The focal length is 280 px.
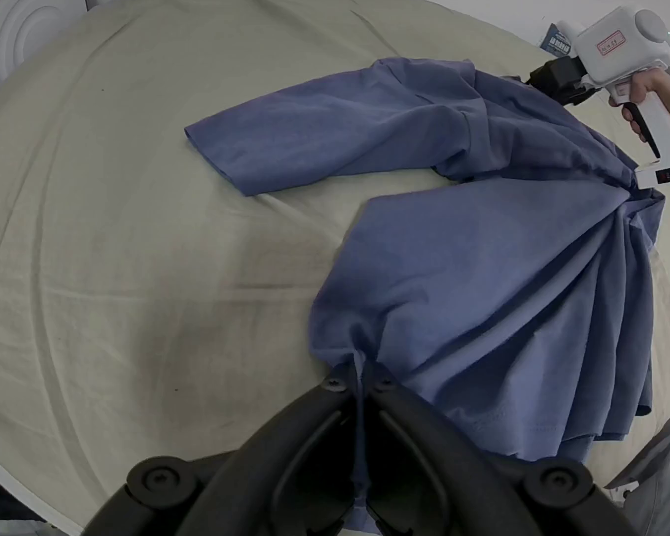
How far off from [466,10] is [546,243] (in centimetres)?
108.1

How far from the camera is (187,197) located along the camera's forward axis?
0.515 ft

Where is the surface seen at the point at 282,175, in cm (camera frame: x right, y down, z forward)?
(-3.3, -5.6, 16.5)

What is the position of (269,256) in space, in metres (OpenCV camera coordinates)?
(-0.035, -0.006, 0.149)

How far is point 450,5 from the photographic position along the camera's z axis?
0.635 meters

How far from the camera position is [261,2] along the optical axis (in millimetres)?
339

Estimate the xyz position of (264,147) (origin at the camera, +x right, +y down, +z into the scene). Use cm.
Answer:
(-4.8, -7.8, 17.1)

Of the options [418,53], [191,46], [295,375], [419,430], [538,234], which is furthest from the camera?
[418,53]

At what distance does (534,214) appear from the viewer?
0.156 meters

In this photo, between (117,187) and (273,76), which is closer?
(117,187)

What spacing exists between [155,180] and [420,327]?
0.609 feet

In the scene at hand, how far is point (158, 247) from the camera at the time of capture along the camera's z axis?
0.142 meters

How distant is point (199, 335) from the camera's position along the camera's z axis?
0.420 feet

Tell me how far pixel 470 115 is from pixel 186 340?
0.235 m

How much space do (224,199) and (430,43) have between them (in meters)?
0.397

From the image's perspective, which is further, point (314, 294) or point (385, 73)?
point (385, 73)

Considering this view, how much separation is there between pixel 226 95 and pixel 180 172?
91 millimetres

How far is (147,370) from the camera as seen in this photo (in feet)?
0.382

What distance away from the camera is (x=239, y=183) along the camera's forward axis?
0.162 metres

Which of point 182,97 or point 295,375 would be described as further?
point 182,97

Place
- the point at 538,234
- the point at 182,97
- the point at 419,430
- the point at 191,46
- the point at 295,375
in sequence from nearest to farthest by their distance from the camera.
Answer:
1. the point at 419,430
2. the point at 295,375
3. the point at 538,234
4. the point at 182,97
5. the point at 191,46

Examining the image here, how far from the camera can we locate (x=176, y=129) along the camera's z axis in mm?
179

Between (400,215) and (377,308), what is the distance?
5.7 cm
